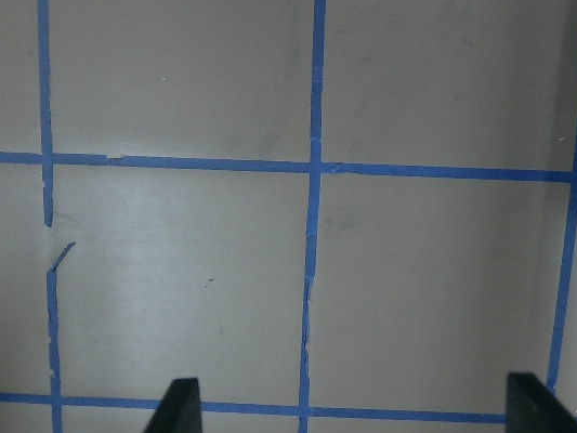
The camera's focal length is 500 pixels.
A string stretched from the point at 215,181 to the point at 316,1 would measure 7.2 inches.
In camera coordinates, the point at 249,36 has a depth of 17.3 inches.
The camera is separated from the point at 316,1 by 17.0 inches.
